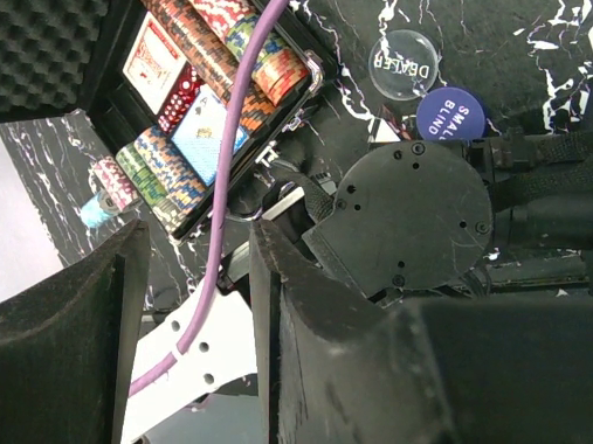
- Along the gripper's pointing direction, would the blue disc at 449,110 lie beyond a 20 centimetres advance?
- No.
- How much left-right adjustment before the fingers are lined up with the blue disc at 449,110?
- 16.7 centimetres to the right.
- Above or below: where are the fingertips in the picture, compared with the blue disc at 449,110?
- Below.
